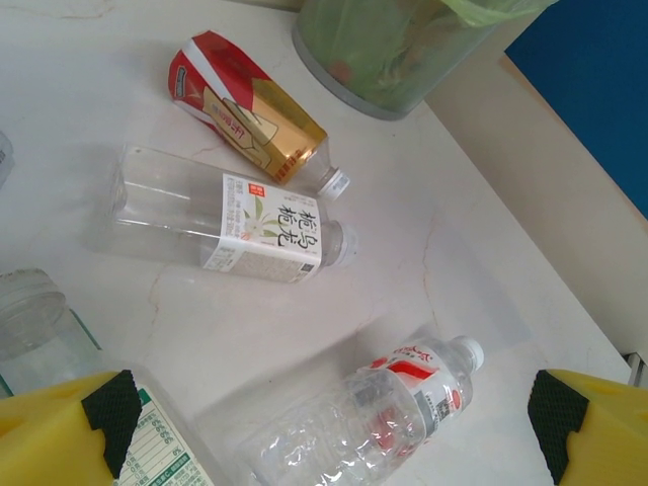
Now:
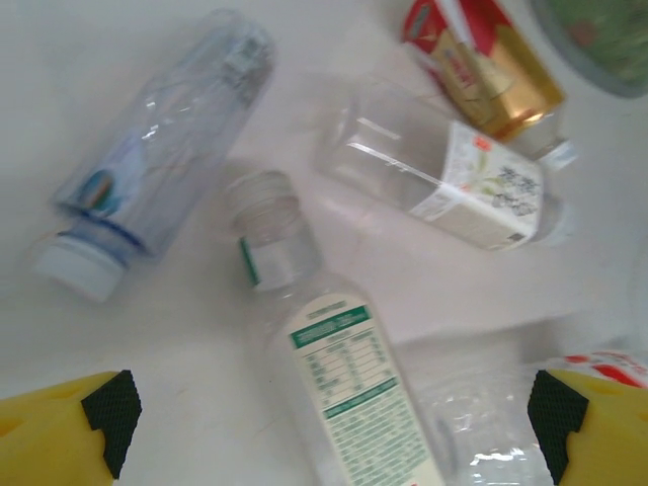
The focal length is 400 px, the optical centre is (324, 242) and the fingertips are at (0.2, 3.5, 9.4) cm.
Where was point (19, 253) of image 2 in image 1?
out of view
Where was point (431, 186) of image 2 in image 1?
[215, 241]
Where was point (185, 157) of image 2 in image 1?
out of view
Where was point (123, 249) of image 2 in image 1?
out of view
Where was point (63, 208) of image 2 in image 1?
out of view
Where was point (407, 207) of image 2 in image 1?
[201, 262]
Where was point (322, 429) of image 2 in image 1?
out of view
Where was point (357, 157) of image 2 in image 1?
[134, 228]
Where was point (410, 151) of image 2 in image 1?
[189, 211]
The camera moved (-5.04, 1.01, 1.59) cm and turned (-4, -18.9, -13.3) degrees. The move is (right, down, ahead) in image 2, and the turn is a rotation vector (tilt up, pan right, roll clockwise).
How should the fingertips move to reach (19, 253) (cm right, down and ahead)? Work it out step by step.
Same point in image 1: out of view, so can't triangulate
Depth by eye ≈ 19.8 cm
Right of the camera ≈ -15.3 cm
Down from the camera ≈ 0.6 cm
From the fingertips = (right, down, depth) − fingertips = (-15.3, 0.6, 19.8) − (0.2, 3.5, 9.4) = (-15.5, -2.9, 10.4) cm
Between the fingers? no
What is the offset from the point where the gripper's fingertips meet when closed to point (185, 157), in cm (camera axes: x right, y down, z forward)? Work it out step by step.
Same point in image 1: out of view, so can't triangulate
Depth by eye ≈ 20.2 cm
Right of the camera = (x − centre x) × depth / focal length = (185 − 324) × 20.2 / 400 = -7.0 cm
Down from the camera = (y − centre y) × depth / focal length = (157 − 242) × 20.2 / 400 = -4.3 cm
From the fingertips = (right, down, depth) − fingertips = (-7.0, -4.3, 20.2) − (0.2, 3.5, 9.4) = (-7.2, -7.8, 10.8) cm
Between the fingers? no
